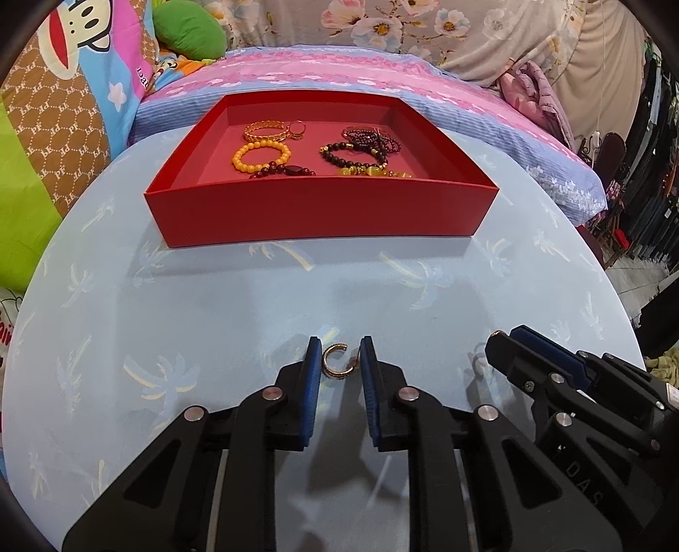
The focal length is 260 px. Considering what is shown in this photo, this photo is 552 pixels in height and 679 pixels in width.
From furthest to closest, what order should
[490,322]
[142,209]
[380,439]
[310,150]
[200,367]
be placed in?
[310,150]
[142,209]
[490,322]
[200,367]
[380,439]

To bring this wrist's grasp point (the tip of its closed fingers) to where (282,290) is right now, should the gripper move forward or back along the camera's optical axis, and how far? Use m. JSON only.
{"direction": "forward", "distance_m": 0.019}

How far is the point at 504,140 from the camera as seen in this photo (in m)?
0.41

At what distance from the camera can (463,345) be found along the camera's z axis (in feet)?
0.46

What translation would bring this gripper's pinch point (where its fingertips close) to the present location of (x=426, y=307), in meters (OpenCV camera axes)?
(0.053, -0.015, 0.022)

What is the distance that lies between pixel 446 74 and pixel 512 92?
317mm

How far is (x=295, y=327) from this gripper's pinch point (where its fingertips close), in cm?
2.5

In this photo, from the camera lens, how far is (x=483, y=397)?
0.12 metres

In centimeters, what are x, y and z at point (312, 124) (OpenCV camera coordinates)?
(-3.6, -20.3, 30.7)

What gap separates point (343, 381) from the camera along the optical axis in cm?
12.2

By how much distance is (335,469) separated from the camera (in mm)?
95

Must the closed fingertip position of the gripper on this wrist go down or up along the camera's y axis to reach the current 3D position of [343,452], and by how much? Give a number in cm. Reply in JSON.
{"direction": "down", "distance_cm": 4.7}

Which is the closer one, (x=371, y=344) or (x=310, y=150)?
(x=371, y=344)

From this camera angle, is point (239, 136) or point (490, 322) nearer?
point (490, 322)

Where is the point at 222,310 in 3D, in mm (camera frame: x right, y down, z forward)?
(-67, 20, 138)

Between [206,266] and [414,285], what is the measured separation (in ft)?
0.44

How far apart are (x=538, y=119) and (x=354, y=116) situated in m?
0.95

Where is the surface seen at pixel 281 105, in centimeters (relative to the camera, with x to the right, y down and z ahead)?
(-7.7, -22.6, 28.7)

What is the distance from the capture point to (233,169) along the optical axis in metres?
0.23

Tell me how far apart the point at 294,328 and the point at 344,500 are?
3.67 inches

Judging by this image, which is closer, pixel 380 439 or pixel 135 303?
pixel 380 439

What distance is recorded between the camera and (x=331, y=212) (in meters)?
0.16

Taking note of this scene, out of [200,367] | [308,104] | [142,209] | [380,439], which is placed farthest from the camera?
[308,104]

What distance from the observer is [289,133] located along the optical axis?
0.28 meters

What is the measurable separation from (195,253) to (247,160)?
5.09 inches

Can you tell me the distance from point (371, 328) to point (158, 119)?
488 mm

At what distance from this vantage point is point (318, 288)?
0.15 m
